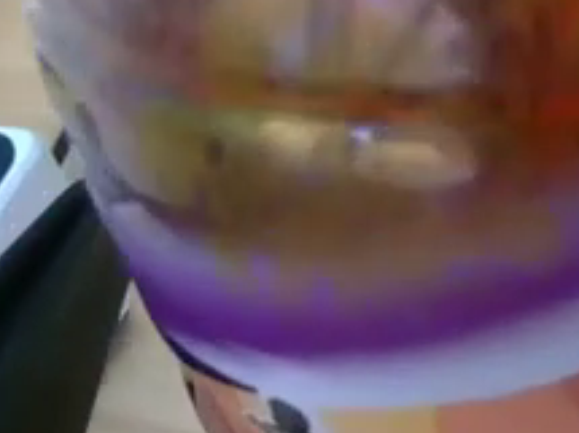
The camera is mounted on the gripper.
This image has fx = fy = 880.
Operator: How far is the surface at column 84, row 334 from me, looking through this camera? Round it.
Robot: The surface at column 84, row 334 has a depth from the camera of 4 in.
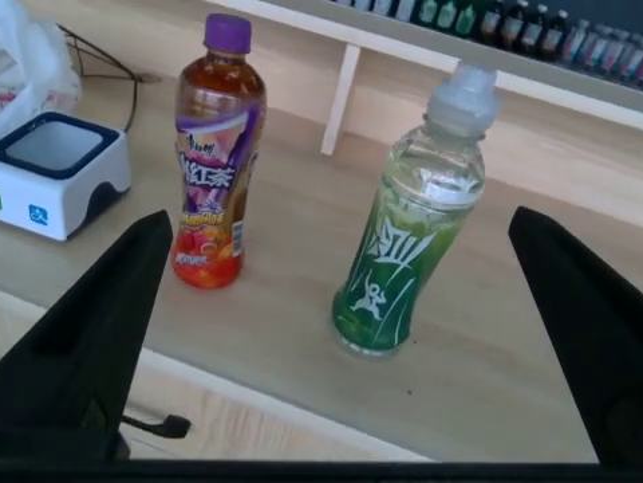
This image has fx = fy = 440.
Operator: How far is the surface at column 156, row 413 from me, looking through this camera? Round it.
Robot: The surface at column 156, row 413 has a depth from the camera of 14 in.
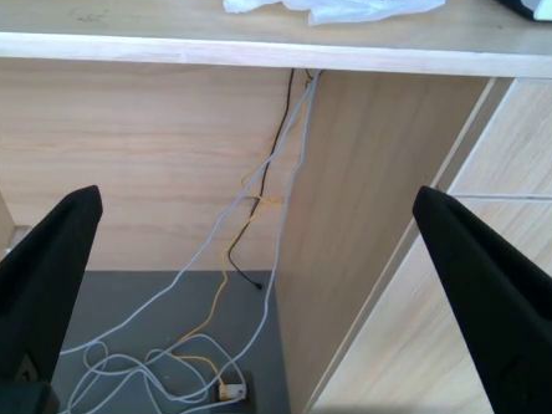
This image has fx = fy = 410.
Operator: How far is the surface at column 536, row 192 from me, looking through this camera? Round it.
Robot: The surface at column 536, row 192 has a depth from the camera of 17 in.
